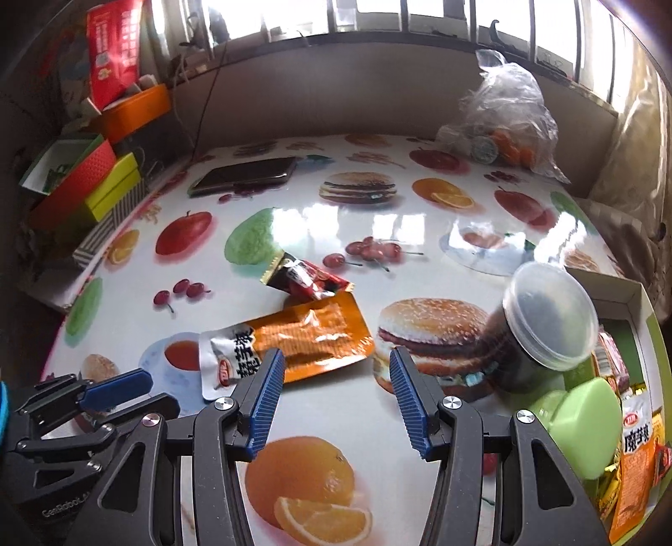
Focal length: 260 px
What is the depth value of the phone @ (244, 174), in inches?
It's 13.4 in away.
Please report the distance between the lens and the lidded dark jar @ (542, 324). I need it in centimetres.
Somewhere near 10.0 cm.
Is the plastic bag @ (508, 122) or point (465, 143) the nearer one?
Looks like the plastic bag @ (508, 122).
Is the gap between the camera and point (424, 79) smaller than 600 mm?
yes
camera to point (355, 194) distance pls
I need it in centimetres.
About 28.7 cm.
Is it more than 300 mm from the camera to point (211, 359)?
no
